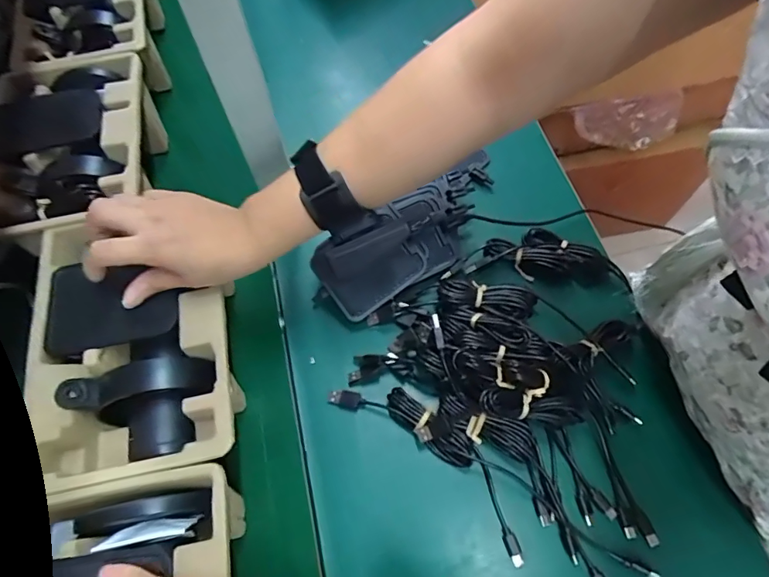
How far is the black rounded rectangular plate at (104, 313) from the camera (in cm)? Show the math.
Endpoints: (48, 312), (178, 312)
Actual size ≈ 10.5 cm
Size in pixels = 178 - 48 = 130 px
Focal length ≈ 470 px
Depth = focal length · actual size / size in pixels = 470 · 10.5 / 130 = 38.0 cm
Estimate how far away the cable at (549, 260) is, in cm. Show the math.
Endpoints: (489, 239), (603, 283)
Actual size ≈ 12.6 cm
Size in pixels = √((603 - 489)² + (283 - 239)²) = 122 px
Depth = focal length · actual size / size in pixels = 470 · 12.6 / 122 = 48.5 cm
